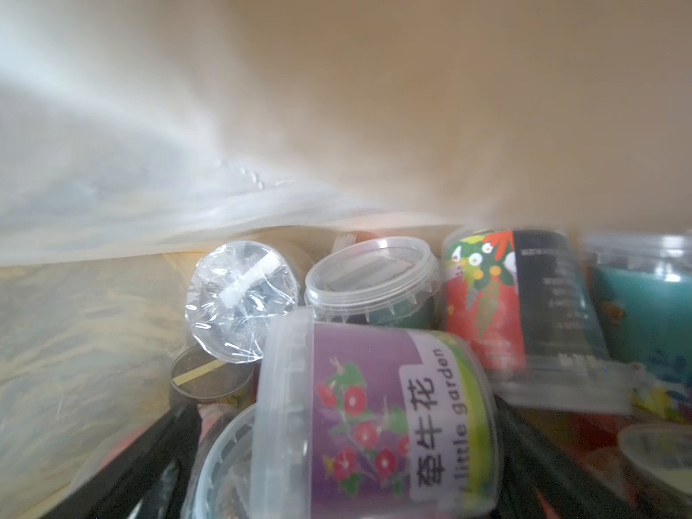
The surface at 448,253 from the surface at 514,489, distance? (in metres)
roughly 0.086 m
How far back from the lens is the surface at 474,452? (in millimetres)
Depth: 81 mm.
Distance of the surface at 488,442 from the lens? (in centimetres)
Close to 8.3 cm.
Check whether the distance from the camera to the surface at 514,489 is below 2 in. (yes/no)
No.
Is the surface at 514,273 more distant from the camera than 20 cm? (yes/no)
No.
